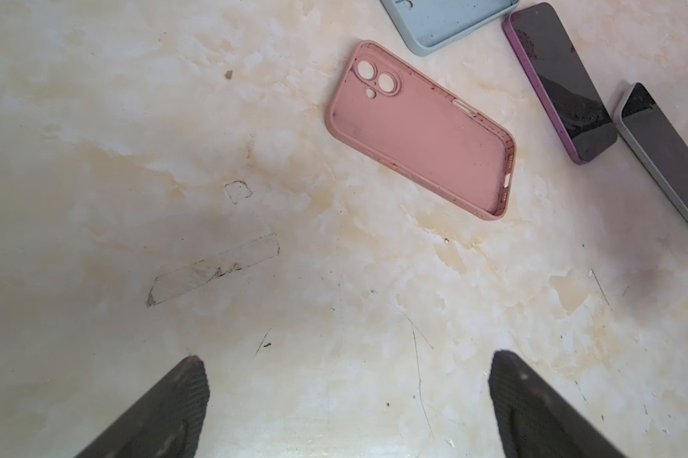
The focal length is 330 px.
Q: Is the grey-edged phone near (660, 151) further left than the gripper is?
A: no
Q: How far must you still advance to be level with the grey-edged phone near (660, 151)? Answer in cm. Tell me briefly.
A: Approximately 25.6 centimeters.
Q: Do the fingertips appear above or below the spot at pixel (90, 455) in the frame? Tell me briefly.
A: The fingertips appear above the spot at pixel (90, 455) in the frame.
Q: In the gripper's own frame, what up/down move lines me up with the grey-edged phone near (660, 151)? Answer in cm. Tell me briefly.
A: Move the gripper 3.4 centimeters down.
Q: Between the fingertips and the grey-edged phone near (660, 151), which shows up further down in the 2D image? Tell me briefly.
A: The fingertips are further down in the 2D image.
